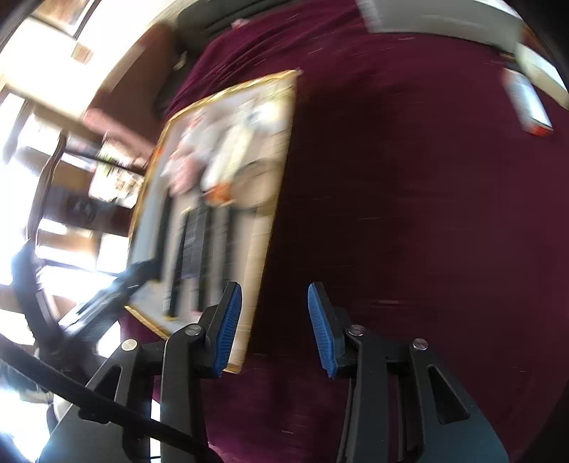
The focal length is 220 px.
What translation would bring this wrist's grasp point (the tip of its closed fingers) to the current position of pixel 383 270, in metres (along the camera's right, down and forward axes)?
(0.084, -0.008, 0.028)

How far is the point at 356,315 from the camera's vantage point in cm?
15.9

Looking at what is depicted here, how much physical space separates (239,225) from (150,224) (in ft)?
0.586

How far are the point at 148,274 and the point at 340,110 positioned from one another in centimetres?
26.1

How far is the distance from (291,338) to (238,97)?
28.7 centimetres

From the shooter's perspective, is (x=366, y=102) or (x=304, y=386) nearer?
(x=304, y=386)

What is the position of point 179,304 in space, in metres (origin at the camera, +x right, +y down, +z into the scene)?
(-0.120, 0.086, 0.244)

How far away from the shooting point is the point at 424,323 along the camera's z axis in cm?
13.1

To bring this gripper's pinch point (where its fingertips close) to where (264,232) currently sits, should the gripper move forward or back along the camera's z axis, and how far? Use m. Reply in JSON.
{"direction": "forward", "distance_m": 0.047}

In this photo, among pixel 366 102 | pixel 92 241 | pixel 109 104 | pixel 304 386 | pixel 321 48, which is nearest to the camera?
pixel 304 386

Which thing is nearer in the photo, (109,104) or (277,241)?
(277,241)

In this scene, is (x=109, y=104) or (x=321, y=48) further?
(x=109, y=104)

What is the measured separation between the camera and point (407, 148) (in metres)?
0.164

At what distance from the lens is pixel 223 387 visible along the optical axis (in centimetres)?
19.6

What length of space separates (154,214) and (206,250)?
141 millimetres

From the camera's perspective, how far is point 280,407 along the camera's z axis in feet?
0.539

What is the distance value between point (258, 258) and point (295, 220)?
0.053 metres

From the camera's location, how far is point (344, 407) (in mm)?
140

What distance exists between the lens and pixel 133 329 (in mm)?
288

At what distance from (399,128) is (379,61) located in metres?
0.120

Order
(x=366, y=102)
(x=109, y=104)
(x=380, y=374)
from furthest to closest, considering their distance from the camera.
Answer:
(x=109, y=104), (x=366, y=102), (x=380, y=374)

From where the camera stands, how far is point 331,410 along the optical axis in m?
0.144

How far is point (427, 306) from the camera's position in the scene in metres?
0.133

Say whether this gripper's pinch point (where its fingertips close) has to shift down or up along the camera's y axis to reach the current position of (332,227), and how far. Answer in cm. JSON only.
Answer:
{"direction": "up", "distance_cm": 4.3}

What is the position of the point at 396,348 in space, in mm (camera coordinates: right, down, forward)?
(48, 45, 69)

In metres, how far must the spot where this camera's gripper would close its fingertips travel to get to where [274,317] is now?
0.073

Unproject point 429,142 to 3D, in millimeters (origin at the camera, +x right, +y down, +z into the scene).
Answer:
(142, -85, 153)
